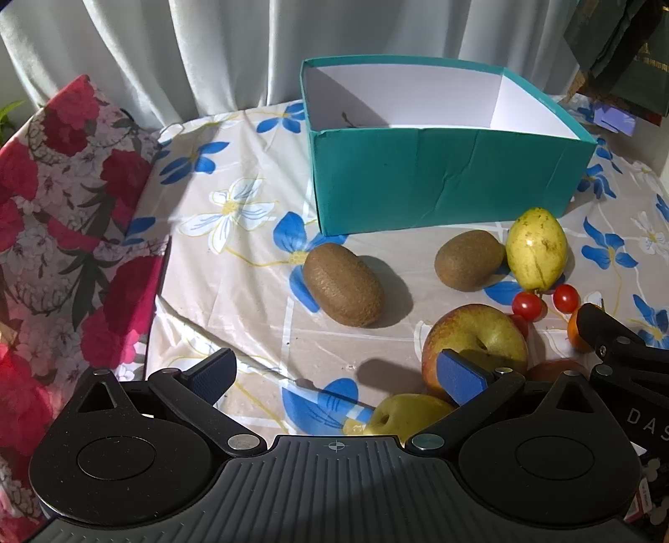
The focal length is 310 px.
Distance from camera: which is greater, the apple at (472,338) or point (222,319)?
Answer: point (222,319)
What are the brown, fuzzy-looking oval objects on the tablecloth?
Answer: They look like kiwis.
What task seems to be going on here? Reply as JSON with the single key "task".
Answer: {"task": "picking up fruit from the table, perhaps to put it in the box"}
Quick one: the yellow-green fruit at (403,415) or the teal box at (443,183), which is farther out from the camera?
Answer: the teal box
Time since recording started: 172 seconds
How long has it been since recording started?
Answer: It has been 172 seconds since recording started.
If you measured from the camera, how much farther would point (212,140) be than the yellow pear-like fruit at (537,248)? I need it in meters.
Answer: 0.196 m
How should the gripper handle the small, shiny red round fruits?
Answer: Pinch gently to avoid crushing them.
